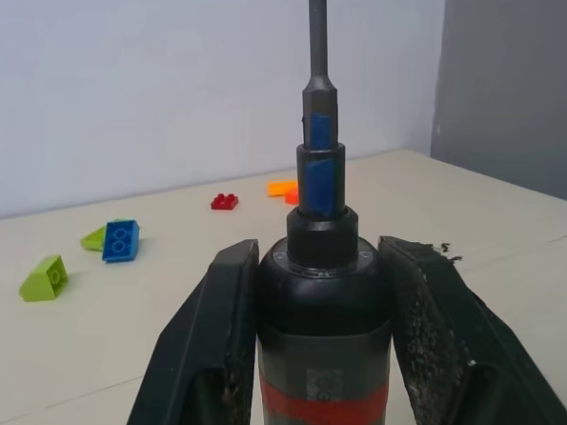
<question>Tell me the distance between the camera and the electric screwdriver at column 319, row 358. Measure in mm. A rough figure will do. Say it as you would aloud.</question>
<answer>Eighty-one millimetres</answer>
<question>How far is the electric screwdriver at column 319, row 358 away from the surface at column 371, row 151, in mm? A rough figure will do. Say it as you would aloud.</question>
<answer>Seven hundred one millimetres</answer>
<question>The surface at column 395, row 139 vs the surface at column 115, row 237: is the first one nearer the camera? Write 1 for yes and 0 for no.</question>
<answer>0</answer>
